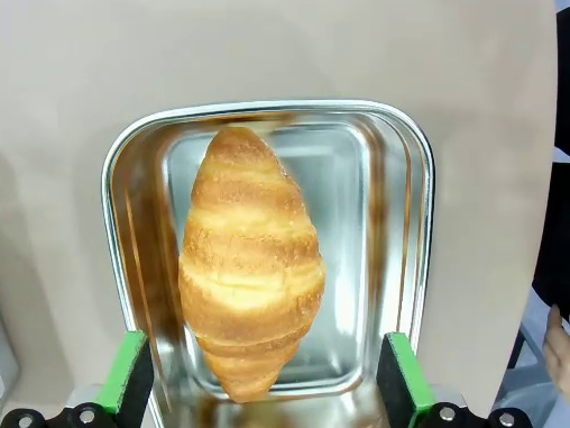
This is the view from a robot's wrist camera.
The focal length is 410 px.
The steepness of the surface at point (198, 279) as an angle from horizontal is 35°.
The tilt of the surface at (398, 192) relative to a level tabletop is 81°.
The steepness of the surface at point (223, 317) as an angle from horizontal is 15°.
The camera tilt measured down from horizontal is 73°.
